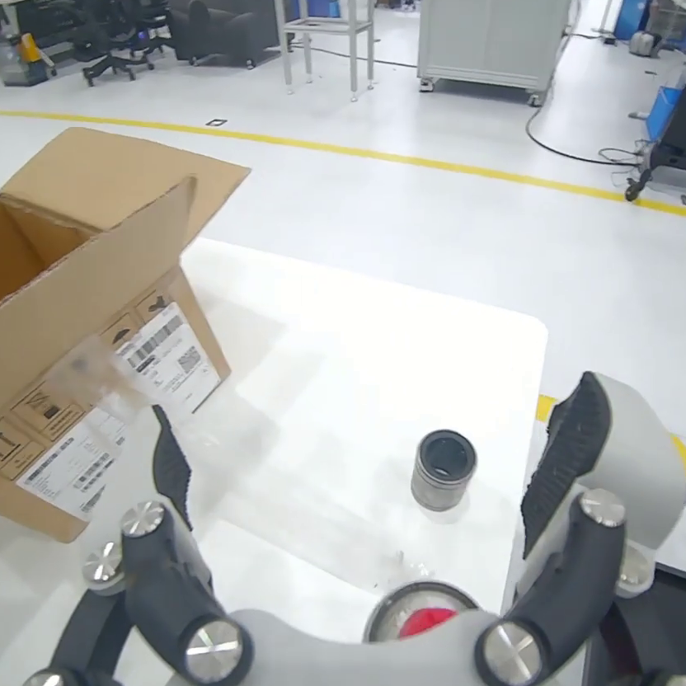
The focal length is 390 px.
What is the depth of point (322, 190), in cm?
208.2
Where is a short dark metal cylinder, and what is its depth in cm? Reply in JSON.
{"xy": [443, 472], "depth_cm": 33.0}
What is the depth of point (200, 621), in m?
0.063
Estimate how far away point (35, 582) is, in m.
0.334
